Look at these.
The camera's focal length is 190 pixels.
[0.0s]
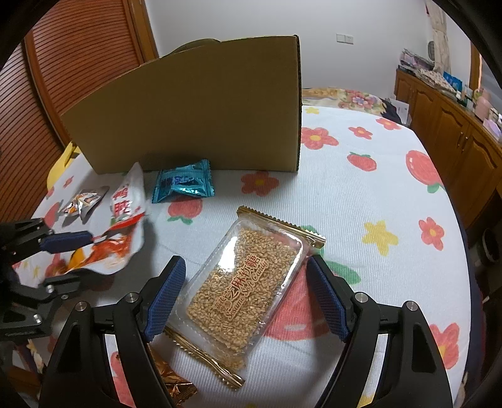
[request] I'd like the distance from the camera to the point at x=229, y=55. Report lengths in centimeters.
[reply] 9.9 cm
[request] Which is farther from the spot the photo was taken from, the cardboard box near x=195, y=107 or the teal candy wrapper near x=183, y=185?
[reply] the teal candy wrapper
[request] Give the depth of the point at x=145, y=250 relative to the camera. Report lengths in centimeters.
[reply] 14.3 cm
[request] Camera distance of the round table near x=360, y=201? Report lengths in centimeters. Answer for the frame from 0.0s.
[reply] 14.4 cm
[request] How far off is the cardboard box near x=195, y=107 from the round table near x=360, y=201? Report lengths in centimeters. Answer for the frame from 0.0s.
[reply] 15.9 cm
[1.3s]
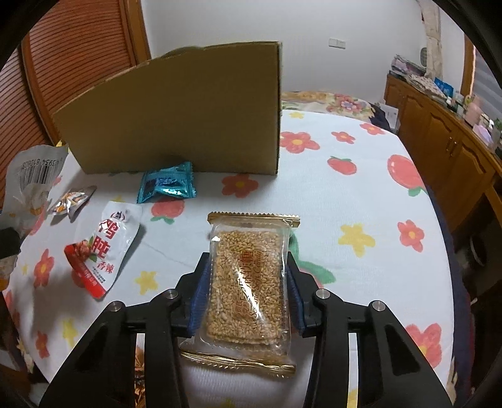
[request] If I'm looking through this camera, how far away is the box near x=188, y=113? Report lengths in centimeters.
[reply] 14.2 cm
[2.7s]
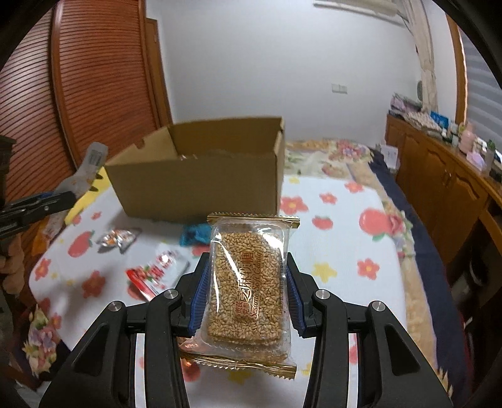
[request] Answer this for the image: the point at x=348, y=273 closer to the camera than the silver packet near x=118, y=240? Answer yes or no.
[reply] yes
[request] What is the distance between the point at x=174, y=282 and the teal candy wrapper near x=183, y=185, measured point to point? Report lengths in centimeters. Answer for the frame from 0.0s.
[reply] 9.8 cm
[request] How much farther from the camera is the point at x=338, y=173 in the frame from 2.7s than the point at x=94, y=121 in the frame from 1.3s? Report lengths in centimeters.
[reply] 79.4 cm
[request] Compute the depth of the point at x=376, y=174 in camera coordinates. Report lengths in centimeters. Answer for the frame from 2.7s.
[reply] 91.6 cm
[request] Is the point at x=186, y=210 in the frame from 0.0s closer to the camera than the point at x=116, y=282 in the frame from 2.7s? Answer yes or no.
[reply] yes
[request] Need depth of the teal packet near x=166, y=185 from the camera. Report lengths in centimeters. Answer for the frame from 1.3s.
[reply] 17.1 cm
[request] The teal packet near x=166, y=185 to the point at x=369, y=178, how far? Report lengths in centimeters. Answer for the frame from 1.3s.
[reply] 20.7 cm
